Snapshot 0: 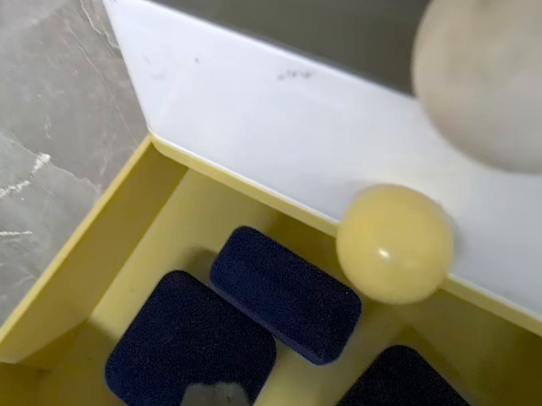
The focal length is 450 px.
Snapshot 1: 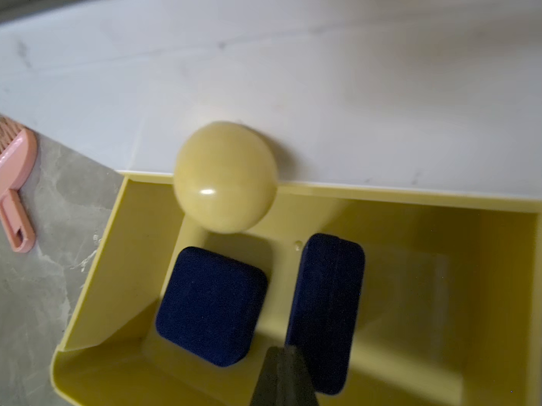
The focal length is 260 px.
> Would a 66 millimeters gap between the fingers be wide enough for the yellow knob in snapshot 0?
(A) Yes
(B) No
(A) Yes
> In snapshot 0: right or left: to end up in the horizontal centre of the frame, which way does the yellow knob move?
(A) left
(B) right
(A) left
